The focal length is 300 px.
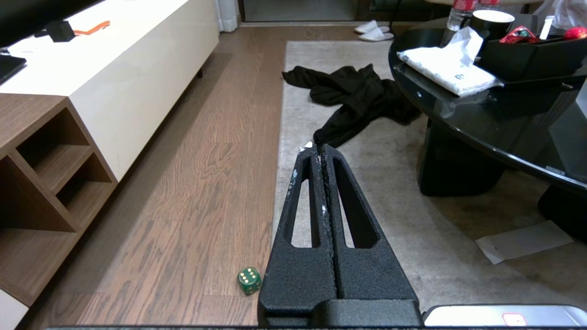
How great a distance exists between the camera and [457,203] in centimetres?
93.6

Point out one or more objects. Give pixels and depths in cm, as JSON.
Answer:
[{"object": "green die", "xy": [249, 280], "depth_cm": 73.0}]

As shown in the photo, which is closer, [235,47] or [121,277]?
[121,277]

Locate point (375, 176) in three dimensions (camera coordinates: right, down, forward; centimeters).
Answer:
(30.6, 2.0, 103.7)

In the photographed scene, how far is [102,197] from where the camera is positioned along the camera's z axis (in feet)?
2.733

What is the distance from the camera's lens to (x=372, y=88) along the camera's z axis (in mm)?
1297

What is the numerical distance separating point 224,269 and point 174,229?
214 millimetres

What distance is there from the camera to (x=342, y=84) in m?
1.349

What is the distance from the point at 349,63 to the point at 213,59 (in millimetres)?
804

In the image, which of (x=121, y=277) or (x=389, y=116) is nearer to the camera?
(x=121, y=277)

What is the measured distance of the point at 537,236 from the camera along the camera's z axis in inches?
33.06

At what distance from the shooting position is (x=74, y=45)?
0.867 metres

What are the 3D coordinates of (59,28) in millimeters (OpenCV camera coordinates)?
(-666, -419, 884)

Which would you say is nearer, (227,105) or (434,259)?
(434,259)

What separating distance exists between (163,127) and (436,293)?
1.167 m

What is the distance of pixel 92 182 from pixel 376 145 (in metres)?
0.959

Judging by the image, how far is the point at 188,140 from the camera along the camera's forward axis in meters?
1.220

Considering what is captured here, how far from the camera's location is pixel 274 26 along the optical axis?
2203 millimetres
